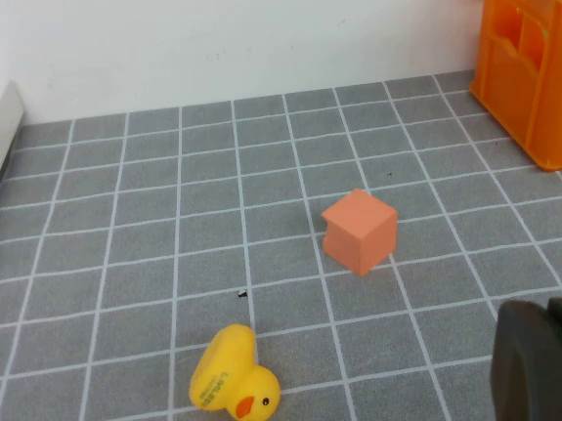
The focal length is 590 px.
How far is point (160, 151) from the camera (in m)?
0.52
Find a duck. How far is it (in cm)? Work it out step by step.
Location: (234, 387)
Edges: (200, 360), (279, 384)
Size in the image = √((279 - 200)² + (384 - 360)²) = 83 px
Physical size ≈ 4.4 cm
Distance from the camera = focal length × physical size / size in the image = 590 × 4.4 / 83 = 31.3 cm
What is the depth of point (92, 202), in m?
0.48
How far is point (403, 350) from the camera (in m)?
0.35
